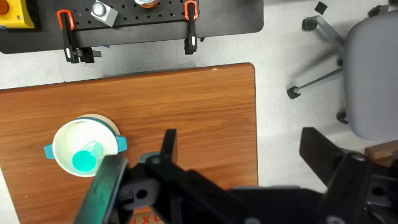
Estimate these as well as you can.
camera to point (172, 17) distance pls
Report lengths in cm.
50.0

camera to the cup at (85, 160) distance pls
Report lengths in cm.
45.2

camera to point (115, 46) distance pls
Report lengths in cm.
117.0

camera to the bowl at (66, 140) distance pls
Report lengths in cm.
49.6

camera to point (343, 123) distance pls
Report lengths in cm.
140.8

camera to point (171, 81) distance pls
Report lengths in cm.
50.7

